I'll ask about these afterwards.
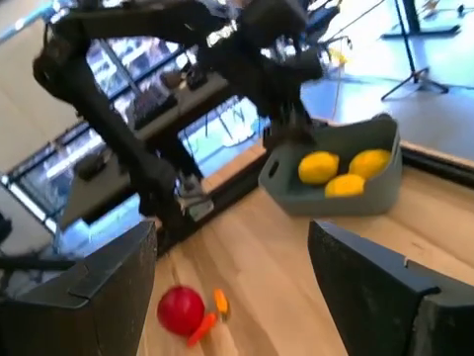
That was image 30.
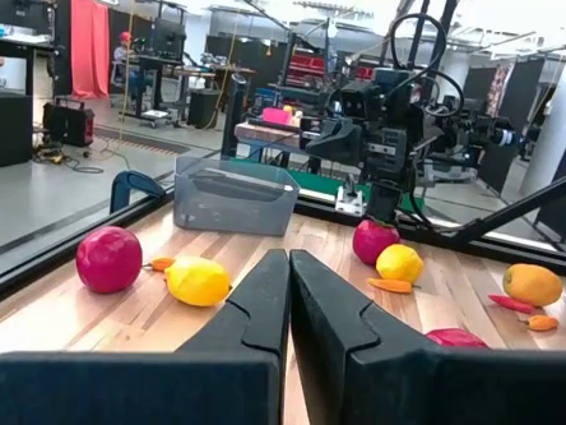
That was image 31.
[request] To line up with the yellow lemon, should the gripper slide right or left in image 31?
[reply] left
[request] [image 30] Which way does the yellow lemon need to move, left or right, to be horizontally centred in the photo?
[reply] left
